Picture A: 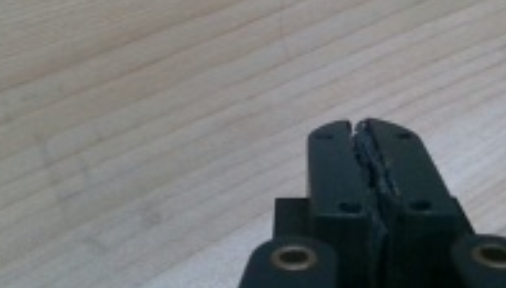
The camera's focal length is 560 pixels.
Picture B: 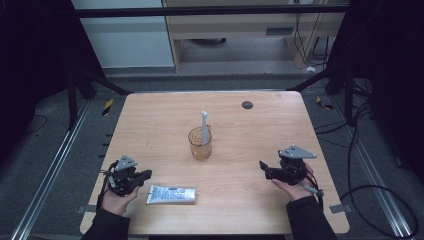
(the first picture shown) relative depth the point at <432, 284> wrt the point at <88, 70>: -10.8 cm
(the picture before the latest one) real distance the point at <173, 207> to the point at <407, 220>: 9.9 cm
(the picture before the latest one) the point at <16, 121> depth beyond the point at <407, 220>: 10.1 cm
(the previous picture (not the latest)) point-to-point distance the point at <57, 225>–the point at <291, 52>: 9.0 cm
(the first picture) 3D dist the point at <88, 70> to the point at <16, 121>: 2.7 cm
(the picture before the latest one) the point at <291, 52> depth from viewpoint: 18.9 cm
